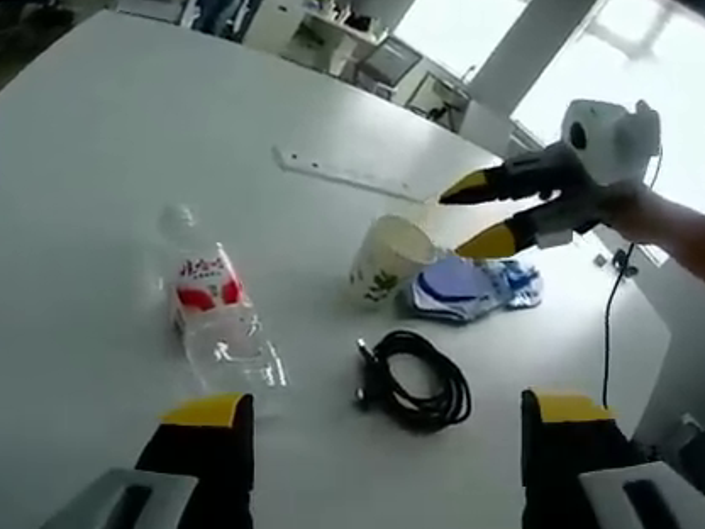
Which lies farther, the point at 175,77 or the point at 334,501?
the point at 175,77

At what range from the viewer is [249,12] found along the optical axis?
92.12 inches

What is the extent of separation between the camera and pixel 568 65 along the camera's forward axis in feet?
7.195

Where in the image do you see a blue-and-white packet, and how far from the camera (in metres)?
[471,285], 0.486 metres

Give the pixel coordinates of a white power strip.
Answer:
(344,173)

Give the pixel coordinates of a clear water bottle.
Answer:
(214, 311)

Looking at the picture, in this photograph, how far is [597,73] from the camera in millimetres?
1999

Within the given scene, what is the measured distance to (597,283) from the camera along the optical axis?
958 mm

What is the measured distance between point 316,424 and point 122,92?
19.78 inches

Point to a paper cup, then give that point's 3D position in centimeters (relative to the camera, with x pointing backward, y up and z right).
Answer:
[394, 260], at (-32.3, 0.4, 3.8)

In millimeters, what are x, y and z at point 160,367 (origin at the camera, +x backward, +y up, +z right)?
(-216, -72, -134)

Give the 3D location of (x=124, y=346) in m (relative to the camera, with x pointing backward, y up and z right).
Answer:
(-0.209, -0.059, -0.160)

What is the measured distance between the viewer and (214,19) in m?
2.030

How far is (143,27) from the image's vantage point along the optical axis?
602 millimetres

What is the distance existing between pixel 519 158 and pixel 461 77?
3.364m

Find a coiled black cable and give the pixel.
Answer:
(414, 375)

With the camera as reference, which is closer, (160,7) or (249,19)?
(160,7)

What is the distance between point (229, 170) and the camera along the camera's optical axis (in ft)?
1.355

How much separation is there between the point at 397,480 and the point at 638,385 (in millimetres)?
712

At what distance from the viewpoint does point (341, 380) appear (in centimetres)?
28.9

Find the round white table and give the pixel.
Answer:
(39, 226)

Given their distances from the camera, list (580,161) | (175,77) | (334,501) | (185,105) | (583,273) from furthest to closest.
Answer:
(583,273)
(175,77)
(185,105)
(580,161)
(334,501)

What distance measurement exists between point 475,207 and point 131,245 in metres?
0.715
